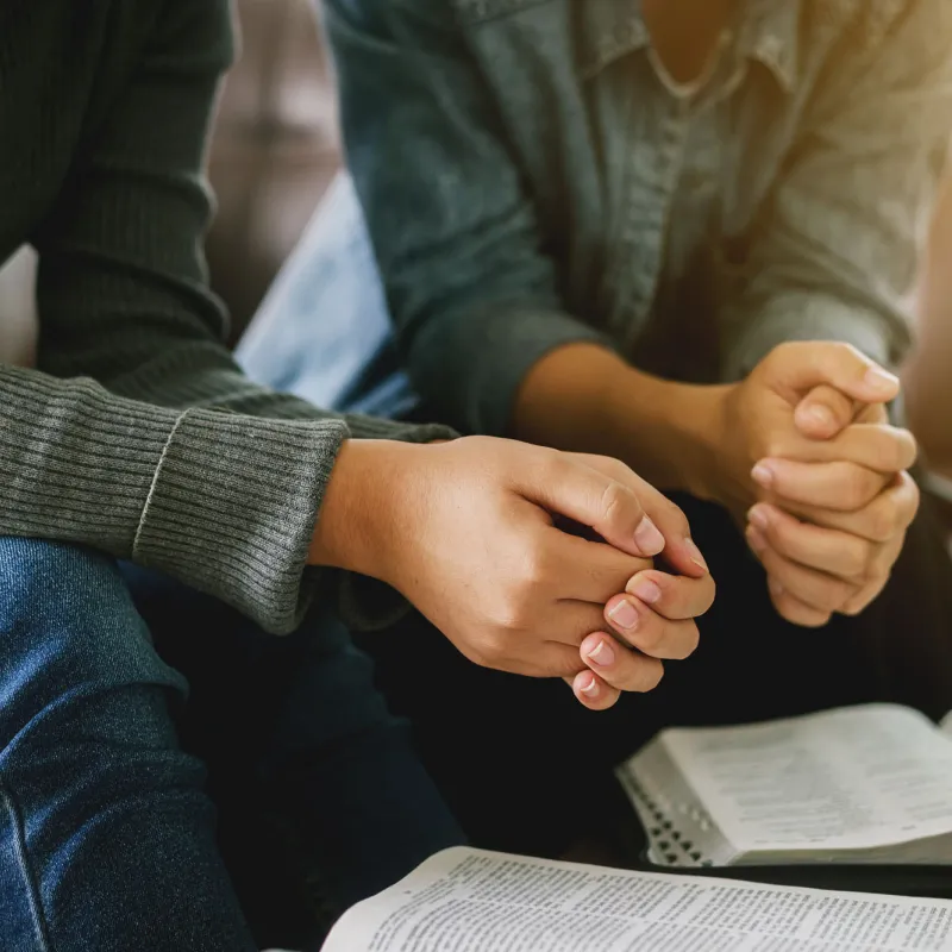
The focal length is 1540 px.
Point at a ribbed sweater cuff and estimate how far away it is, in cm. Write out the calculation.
Pixel: (240, 509)
Endpoints: (229, 600), (250, 417)
Size in the image = √((250 − 229)² + (600 − 417)²) = 184 px
True size ≈ 8.5 cm
Depth = focal length × true size ÷ size in the image = 1540 × 8.5 ÷ 184 = 71.1 cm
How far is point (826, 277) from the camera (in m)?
1.010
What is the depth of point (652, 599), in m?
0.692
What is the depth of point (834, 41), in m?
1.005
